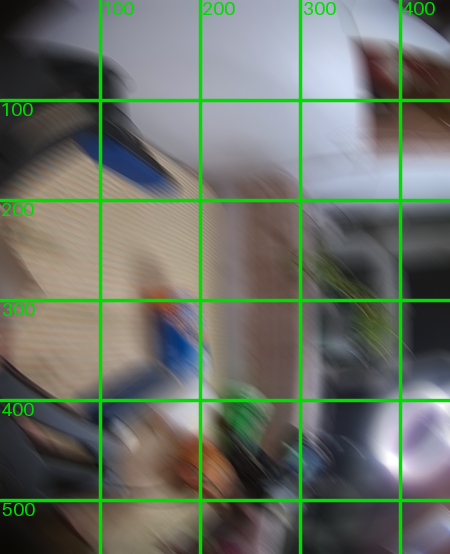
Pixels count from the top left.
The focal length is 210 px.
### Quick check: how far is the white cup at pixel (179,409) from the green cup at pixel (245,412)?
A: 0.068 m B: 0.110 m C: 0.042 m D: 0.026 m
B

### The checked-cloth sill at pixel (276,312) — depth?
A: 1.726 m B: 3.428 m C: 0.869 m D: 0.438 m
D

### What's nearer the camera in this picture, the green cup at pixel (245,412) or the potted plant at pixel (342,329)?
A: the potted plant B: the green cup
B

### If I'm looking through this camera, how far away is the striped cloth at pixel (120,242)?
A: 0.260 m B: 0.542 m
A

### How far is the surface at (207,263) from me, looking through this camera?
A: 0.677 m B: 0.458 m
B

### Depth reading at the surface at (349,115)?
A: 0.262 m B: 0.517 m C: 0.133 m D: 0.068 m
A

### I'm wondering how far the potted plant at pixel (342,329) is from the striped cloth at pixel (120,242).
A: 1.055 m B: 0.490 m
B

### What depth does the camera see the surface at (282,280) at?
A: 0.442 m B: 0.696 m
A

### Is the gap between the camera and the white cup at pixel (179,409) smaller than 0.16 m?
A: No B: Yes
A

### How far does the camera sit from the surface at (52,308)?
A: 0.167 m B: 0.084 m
A

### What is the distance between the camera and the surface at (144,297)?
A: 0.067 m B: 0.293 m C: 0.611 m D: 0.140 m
B

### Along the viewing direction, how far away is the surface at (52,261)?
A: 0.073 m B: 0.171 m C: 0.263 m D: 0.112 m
B

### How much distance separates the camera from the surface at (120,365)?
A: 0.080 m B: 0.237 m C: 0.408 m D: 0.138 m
B

